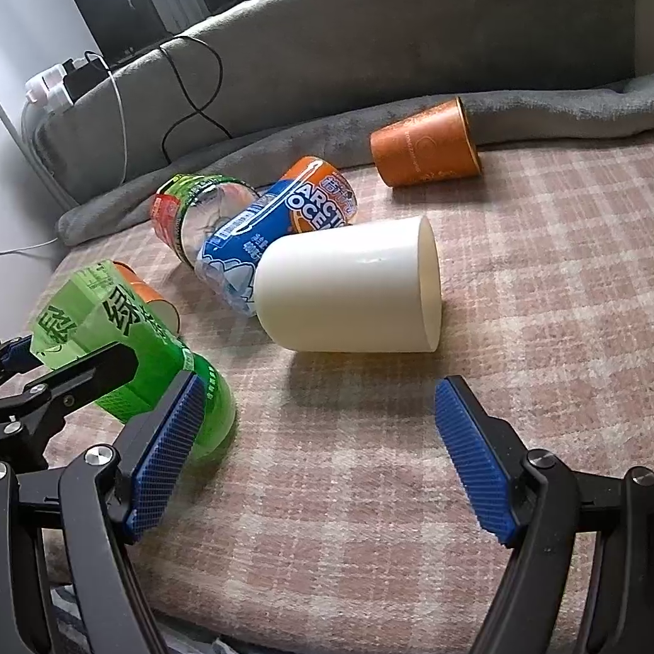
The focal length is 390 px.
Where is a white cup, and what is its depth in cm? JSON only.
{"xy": [361, 288], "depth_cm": 18.6}
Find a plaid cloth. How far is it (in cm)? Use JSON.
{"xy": [613, 319], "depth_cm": 17.8}
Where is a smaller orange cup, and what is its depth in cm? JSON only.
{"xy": [431, 146], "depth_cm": 28.8}
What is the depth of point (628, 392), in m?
0.146
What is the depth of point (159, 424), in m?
0.087
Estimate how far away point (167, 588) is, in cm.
15.5
